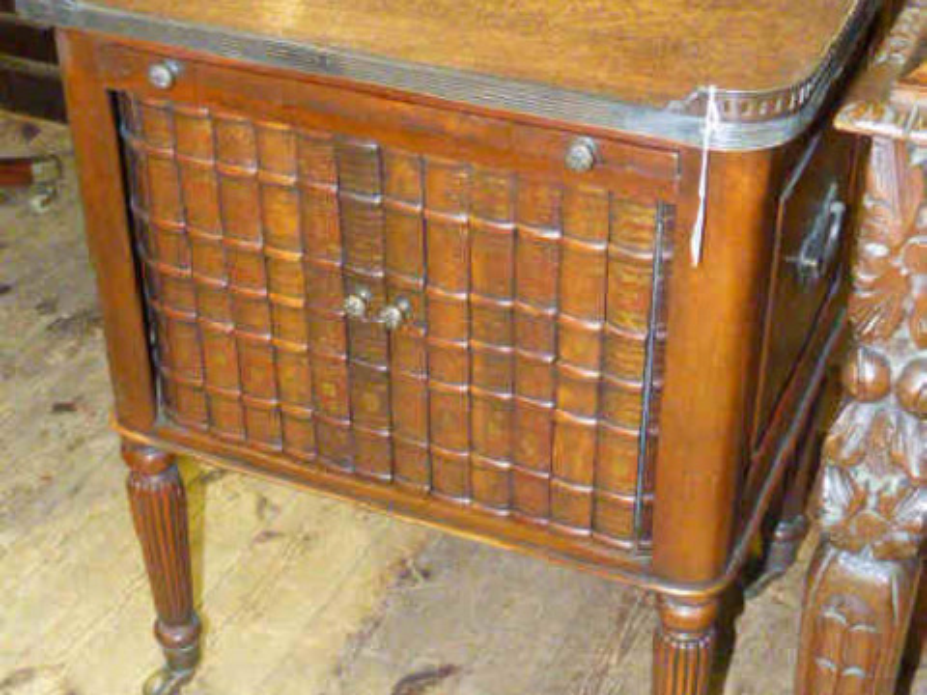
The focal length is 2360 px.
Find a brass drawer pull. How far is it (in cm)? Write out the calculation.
Location: (821, 240)
Endpoints: (804, 284), (835, 182)
Size in the image = √((835 − 804)² + (284 − 182)²) = 107 px
Actual size ≈ 8.7 cm
Depth = focal length × actual size / size in the image = 2360 × 8.7 / 107 = 191.9 cm
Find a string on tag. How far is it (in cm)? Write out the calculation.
Location: (703, 176)
Endpoints: (694, 267), (713, 85)
Size in the image = √((713 − 694)² + (267 − 85)²) = 183 px
Actual size ≈ 12.7 cm
Depth = focal length × actual size / size in the image = 2360 × 12.7 / 183 = 163.8 cm
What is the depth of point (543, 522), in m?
1.91
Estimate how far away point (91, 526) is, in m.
2.56
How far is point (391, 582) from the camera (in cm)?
246.1
